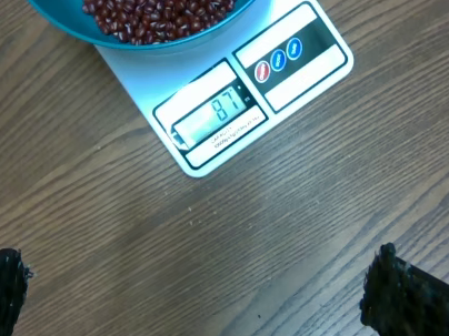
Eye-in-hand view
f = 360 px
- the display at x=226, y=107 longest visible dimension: 5.2 cm
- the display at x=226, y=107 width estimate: 2.0 cm
